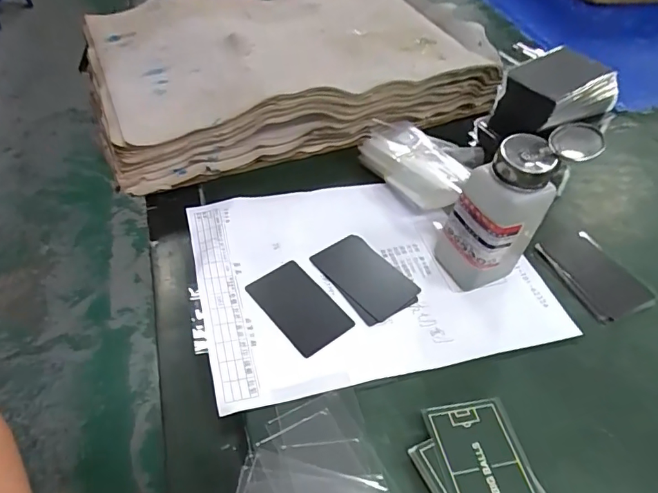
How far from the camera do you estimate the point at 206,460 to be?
0.321 m

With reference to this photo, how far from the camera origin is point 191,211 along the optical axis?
1.449ft

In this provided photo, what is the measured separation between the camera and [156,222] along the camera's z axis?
1.541ft

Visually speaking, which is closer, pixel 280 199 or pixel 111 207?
pixel 280 199

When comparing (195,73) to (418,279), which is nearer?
(418,279)

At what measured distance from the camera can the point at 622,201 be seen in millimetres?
516

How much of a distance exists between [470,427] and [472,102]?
0.384 m

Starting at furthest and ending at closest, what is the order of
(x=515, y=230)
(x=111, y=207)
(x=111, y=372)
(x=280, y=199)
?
(x=111, y=207) → (x=111, y=372) → (x=280, y=199) → (x=515, y=230)

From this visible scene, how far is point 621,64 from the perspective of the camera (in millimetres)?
741

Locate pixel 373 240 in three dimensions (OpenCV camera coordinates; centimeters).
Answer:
(4.0, -0.5, 45.0)

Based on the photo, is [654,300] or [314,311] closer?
[314,311]

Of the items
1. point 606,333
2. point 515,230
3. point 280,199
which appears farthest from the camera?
point 280,199

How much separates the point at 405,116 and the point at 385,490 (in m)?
0.386

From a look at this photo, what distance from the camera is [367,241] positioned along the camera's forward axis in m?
0.446

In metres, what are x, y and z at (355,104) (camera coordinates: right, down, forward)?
(0.025, -0.143, 0.495)

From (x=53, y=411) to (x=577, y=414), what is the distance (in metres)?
1.124

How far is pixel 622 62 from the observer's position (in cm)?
74.7

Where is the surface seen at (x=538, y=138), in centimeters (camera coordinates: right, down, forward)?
(14.8, -7.6, 35.9)

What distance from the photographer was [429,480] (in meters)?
0.308

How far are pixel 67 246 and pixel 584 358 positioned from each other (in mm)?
1447

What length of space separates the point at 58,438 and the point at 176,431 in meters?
0.937

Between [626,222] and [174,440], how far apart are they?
467mm

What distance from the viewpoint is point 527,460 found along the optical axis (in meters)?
0.328
